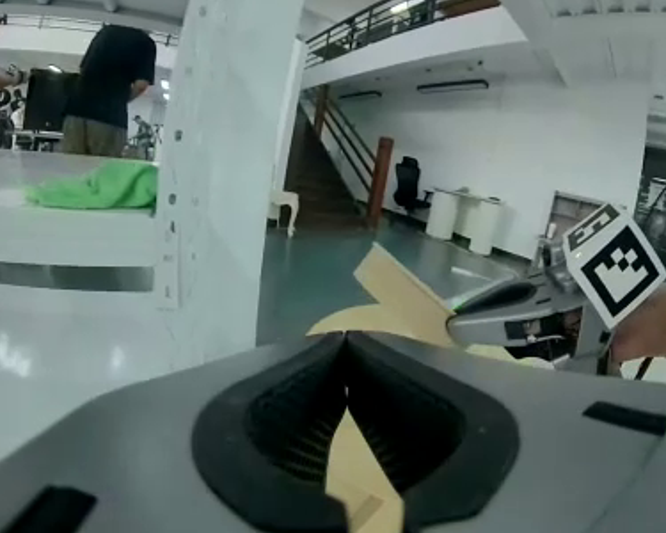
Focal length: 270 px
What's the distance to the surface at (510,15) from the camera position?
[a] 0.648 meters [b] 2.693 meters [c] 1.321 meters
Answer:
c
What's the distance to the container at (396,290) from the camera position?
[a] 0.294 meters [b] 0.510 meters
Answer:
a
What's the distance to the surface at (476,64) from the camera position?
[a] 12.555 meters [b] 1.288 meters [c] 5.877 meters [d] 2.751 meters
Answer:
d
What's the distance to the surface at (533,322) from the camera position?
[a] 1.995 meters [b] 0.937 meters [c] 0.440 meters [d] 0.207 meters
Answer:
d
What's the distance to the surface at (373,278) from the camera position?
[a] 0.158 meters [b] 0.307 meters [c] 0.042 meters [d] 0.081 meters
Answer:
b
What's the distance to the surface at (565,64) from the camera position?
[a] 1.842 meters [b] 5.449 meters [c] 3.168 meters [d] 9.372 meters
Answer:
a
